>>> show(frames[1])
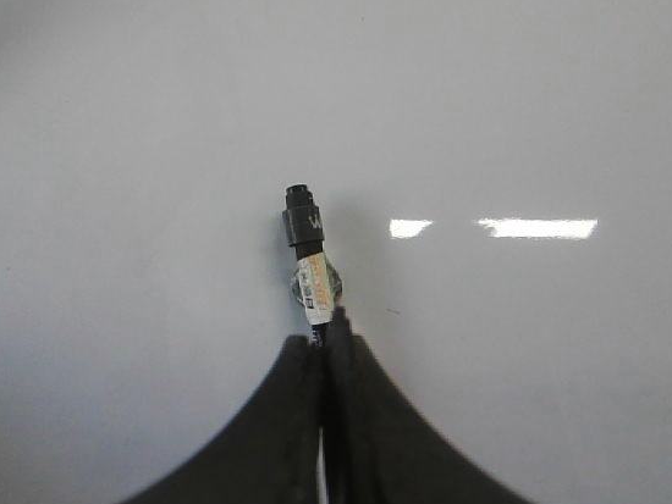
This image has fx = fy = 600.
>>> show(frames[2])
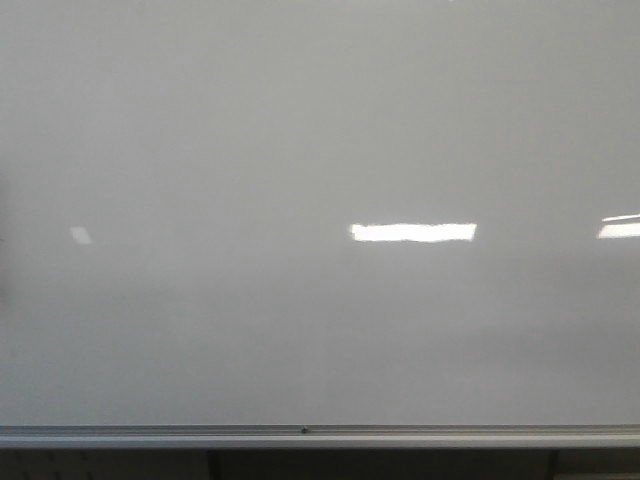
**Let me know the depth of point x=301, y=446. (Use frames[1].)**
80 mm

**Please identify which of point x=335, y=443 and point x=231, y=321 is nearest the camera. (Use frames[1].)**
Point x=335, y=443

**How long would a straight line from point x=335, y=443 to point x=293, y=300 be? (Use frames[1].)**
265 mm

